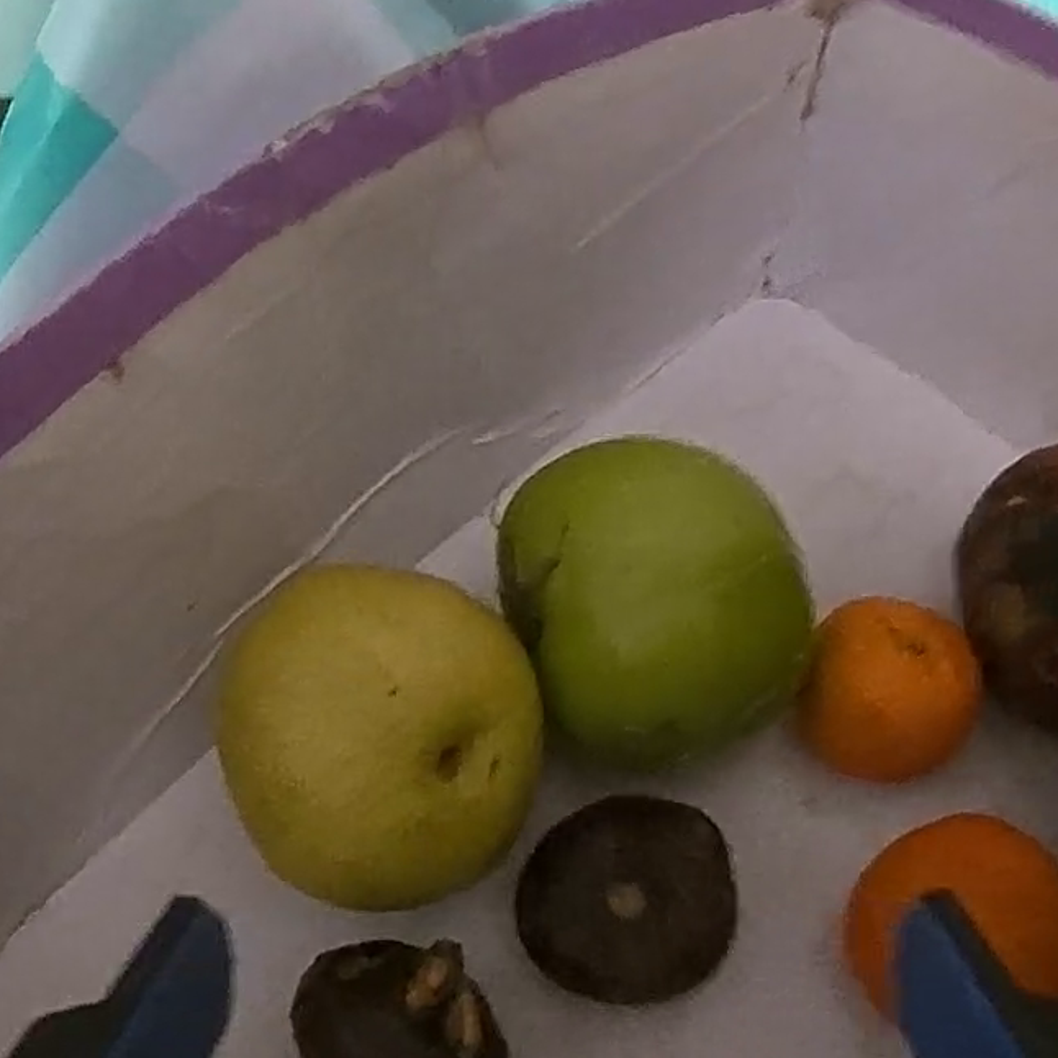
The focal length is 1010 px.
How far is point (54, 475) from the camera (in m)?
0.136
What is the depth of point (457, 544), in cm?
23.8
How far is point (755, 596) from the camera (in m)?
0.180
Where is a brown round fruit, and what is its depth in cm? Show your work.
Position in the image: (629, 890)
Edge pixels: (515, 899), (736, 899)
Apparent size = 736 - 515 = 221 px
True size: about 4.1 cm
Distance = focal length * true size / apparent size = 1010 * 4.1 / 221 = 18.7 cm
